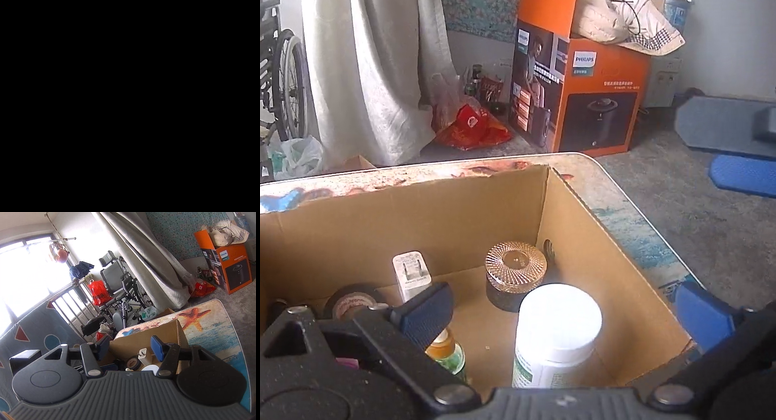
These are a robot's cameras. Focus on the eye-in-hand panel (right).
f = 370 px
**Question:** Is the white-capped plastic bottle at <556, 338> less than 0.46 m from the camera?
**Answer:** Yes

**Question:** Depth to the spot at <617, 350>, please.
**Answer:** ~27.7 cm

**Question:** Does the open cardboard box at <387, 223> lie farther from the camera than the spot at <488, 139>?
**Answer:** No

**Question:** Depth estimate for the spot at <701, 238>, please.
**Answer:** ~121.8 cm

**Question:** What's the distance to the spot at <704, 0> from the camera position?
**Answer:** ~210.4 cm

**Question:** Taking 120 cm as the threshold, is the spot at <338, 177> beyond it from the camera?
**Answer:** No

